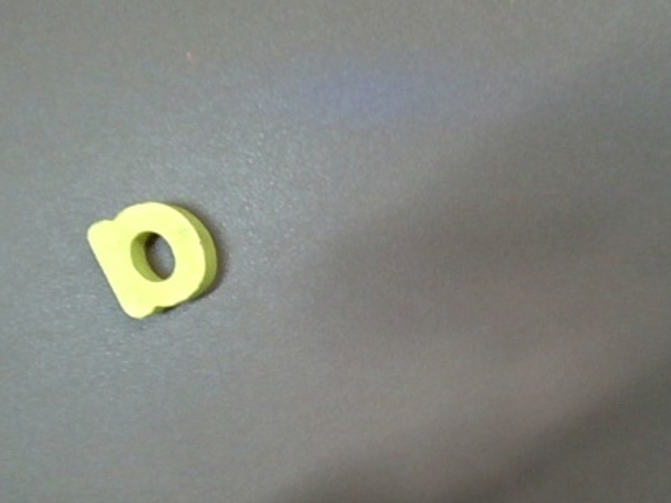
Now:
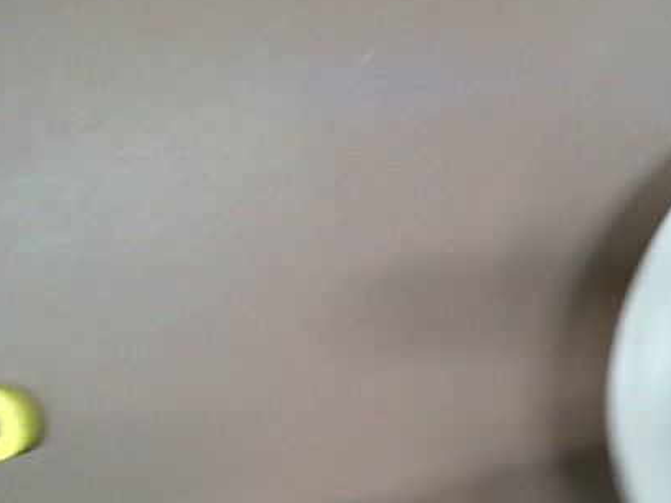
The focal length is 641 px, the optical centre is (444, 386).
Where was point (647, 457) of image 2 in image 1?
out of view
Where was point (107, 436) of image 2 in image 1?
[306, 236]
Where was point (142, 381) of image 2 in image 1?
[332, 144]
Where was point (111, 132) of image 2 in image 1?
out of view
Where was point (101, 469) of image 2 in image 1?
[308, 286]
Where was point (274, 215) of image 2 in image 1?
out of view
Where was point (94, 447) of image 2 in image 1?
[293, 258]
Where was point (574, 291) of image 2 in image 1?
out of view
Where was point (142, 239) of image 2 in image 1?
out of view
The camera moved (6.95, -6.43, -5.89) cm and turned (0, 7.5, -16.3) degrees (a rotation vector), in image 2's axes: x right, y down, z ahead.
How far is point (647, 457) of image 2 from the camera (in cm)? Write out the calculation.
Same point in image 1: out of view, so can't triangulate
Depth by eye ≈ 20.7 cm
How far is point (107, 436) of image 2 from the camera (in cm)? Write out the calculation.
Same point in image 1: (306, 236)
Lens distortion: small
With the camera's turn undone = (306, 236) rotated by (0, -7.5, 16.3) degrees = (266, 185)
Shift in y = 185 - 436 = -251 px
Pixels from centre = 185 - 386 = -201 px
Depth = (focal length · move down - pixels from centre · move ahead) / shift = (641 · (-6.43) - (-201) · (-5.89)) / (-251) = (-4121.63 - 1183.89) / (-251) = -5305.52 / (-251) = 21.1 cm
